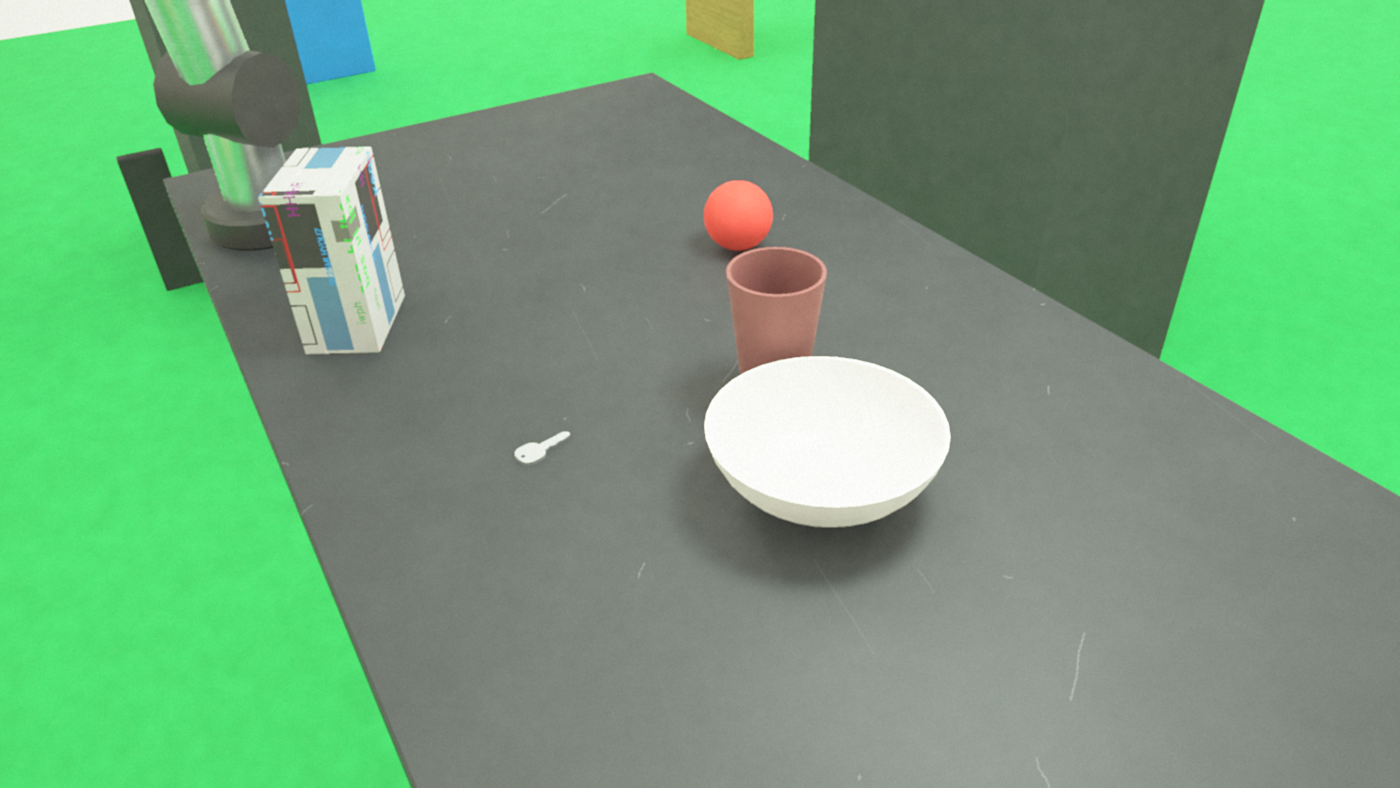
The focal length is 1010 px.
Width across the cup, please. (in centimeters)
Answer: roughly 6.8cm
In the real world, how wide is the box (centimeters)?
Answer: roughly 10.9cm
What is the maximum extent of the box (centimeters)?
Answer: roughly 18.2cm
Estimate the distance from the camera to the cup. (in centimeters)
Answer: roughly 78.1cm
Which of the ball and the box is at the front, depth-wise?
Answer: the box
